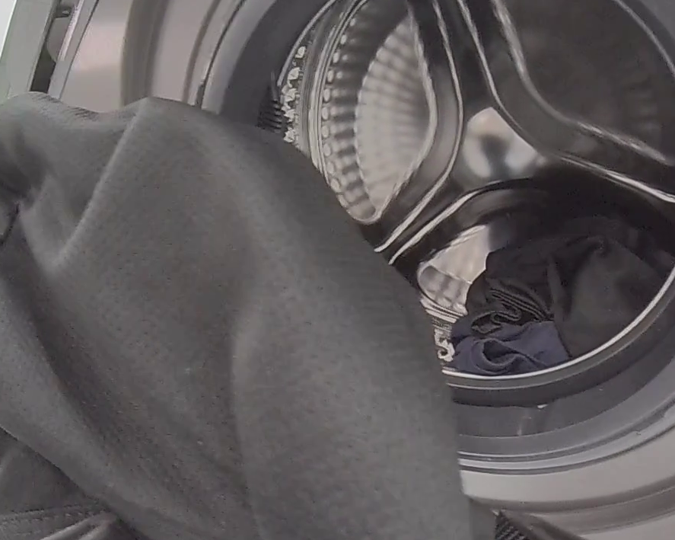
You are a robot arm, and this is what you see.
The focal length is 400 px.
What's the extra depth of pixel (x=617, y=151) beyond pixel (x=68, y=154)? Tell me briefly.
It's 0.281 meters deeper.

What's the extra depth of pixel (x=479, y=217) beyond pixel (x=32, y=404)? Tell me briefly.
It's 0.394 meters deeper.

What's the extra depth of pixel (x=20, y=53) beyond pixel (x=50, y=317)? Tell me briefly.
It's 0.210 meters deeper.

What's the depth of pixel (x=259, y=179) in this frame? Tell me briefly.
Looks like 0.070 meters.

